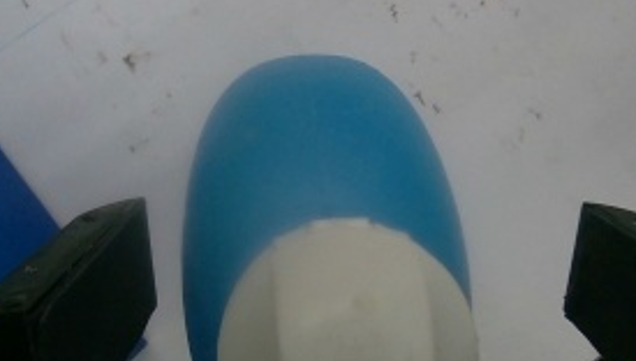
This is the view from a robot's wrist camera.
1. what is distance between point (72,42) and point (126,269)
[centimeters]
19.4cm
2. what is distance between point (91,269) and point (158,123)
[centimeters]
18.0cm
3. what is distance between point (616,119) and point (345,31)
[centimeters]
14.7cm
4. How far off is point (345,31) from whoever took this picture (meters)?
0.252m
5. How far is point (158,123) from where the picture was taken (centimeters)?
24.5cm
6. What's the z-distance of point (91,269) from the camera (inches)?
3.0in
